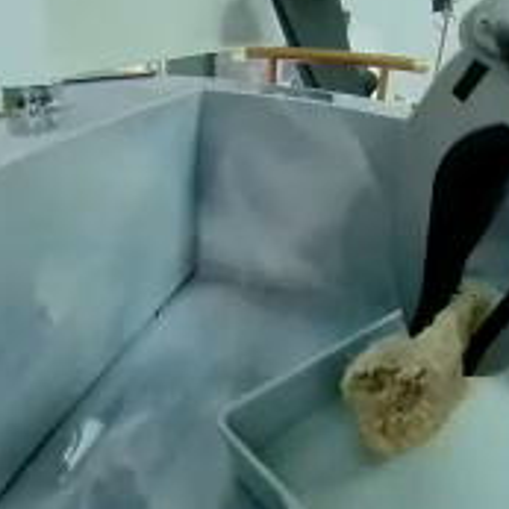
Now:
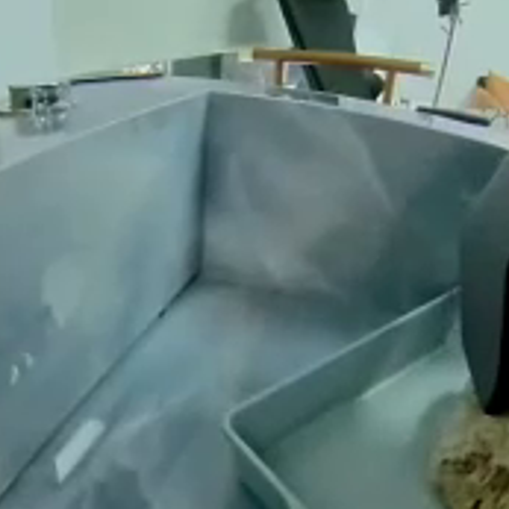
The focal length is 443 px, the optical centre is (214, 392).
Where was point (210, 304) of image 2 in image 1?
[207, 302]
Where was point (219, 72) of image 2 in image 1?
[213, 70]
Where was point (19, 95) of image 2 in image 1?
[11, 96]
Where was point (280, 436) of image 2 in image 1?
[277, 433]
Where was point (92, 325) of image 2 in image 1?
[88, 323]
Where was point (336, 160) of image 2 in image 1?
[330, 155]
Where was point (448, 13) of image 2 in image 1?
[441, 9]
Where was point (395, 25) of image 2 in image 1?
[388, 21]
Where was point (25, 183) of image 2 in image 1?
[18, 183]
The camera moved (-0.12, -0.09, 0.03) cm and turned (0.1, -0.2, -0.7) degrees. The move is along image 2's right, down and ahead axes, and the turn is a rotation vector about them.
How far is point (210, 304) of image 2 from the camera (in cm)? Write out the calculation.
In image 1: (207, 302)
Lens distortion: small
With the camera's turn undone = (207, 302) rotated by (-0.1, 0.2, 0.7) degrees = (210, 303)
Parallax in y = 303 - 304 = -1 px, too small to triangulate
Depth by eye: about 30.9 cm
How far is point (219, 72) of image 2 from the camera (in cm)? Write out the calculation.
In image 1: (213, 70)
Lens distortion: too large to triangulate
Depth by eye: about 109.3 cm
